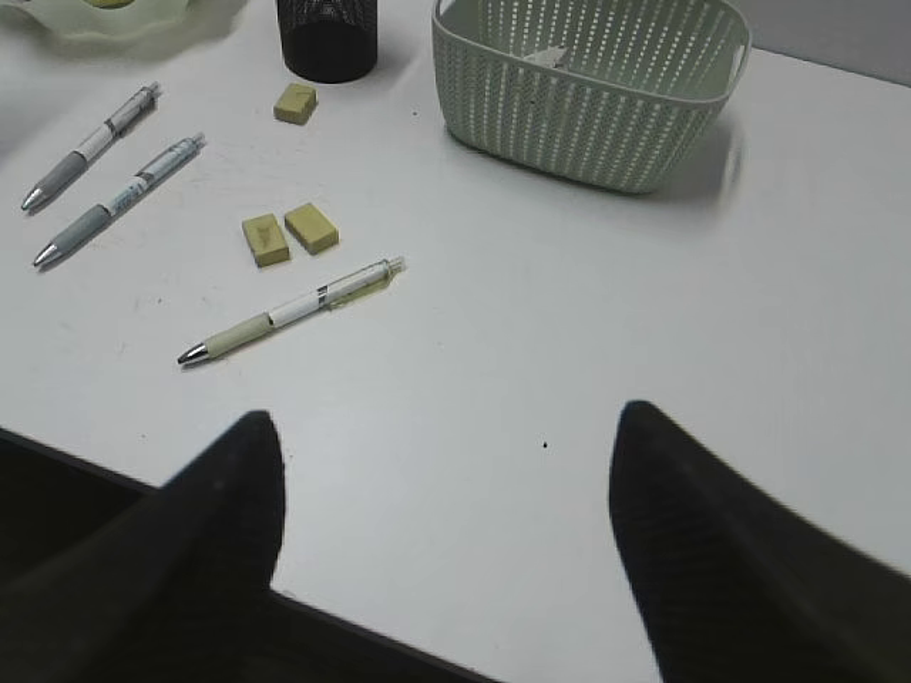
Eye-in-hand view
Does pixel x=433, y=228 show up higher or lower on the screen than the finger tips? Pixel x=433, y=228 is higher in the camera image.
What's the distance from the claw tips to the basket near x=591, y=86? Around 0.366m to the basket near x=591, y=86.
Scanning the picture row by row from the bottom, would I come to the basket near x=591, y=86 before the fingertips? No.
